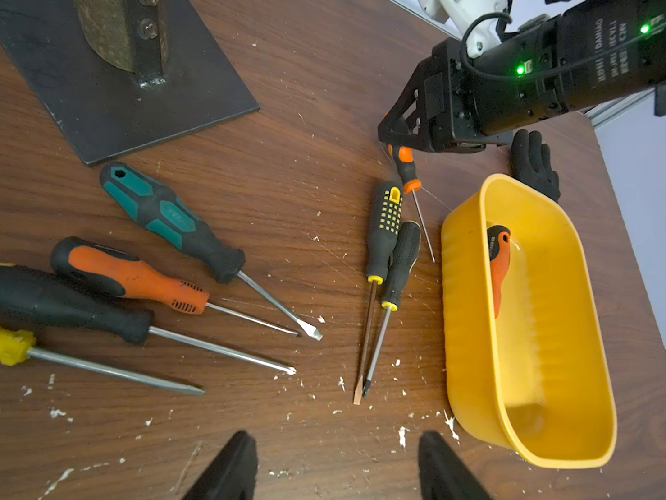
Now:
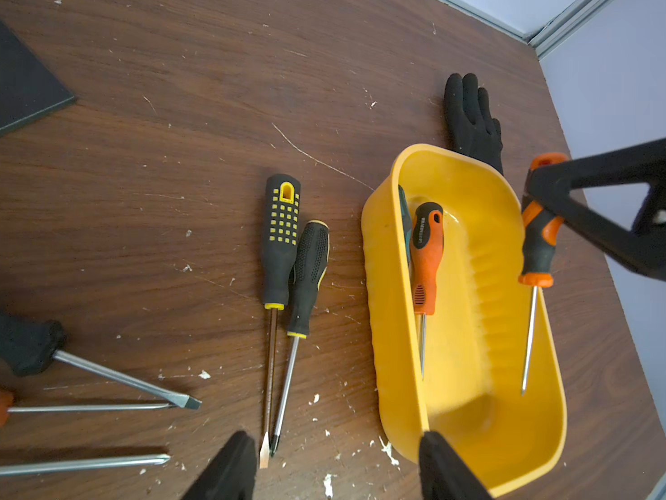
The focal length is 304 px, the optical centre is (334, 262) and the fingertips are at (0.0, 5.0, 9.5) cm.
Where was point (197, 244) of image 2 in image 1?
[323, 223]
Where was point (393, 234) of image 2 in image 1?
[478, 238]
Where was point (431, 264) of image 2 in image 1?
[498, 276]
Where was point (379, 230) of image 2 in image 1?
[462, 236]
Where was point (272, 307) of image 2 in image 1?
[374, 279]
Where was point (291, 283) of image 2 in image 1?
[389, 265]
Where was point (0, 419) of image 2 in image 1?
[202, 308]
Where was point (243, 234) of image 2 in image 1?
[355, 222]
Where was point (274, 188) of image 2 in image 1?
[385, 190]
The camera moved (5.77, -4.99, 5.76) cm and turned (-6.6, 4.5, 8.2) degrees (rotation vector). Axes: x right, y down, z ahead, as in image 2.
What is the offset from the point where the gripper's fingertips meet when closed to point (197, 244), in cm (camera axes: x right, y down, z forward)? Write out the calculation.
Match in image 1: (323, 223)
Lens distortion: small
Without the rotation = (323, 223) rotated by (6.6, -4.5, -8.2) degrees = (290, 190)
Disparity in x = 290 - 197 = 93 px
Pixels from centre = 290 - 334 = -44 px
Depth = (focal length · move right - pixels from centre · move ahead) / disparity = (304 · 5.77 - (-44) · 5.76) / 93 = (1754.08 - (-253.44)) / 93 = 2007.52 / 93 = 21.6 cm
Right of the camera = (x - centre x) · depth / focal length = (197 - 334) · 21.6 / 304 = -9.7 cm
Down from the camera = (y - centre y) · depth / focal length = (244 - 262) · 21.6 / 304 = -1.3 cm
From the fingertips = (right, down, depth) - fingertips = (-9.7, -1.3, 21.6) - (0.0, 5.0, 9.5) = (-9.7, -6.3, 12.1) cm
Between the fingers? no
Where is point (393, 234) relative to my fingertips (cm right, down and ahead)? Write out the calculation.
Match in image 1: (478, 238)
Lens distortion: small
Without the rotation = (478, 238) rotated by (6.6, -4.5, -8.2) degrees = (445, 185)
Disparity in x = 445 - 393 = 52 px
Pixels from centre = 445 - 334 = 111 px
Depth = (focal length · move right - pixels from centre · move ahead) / disparity = (304 · 5.77 - 111 · 5.76) / 52 = (1754.08 - 639.36) / 52 = 1114.72 / 52 = 21.4 cm
Right of the camera ≈ 4.2 cm
Down from the camera ≈ -1.8 cm
From the fingertips = (right, down, depth) - fingertips = (4.2, -1.8, 21.4) - (0.0, 5.0, 9.5) = (4.2, -6.8, 11.9) cm
Between the fingers? no
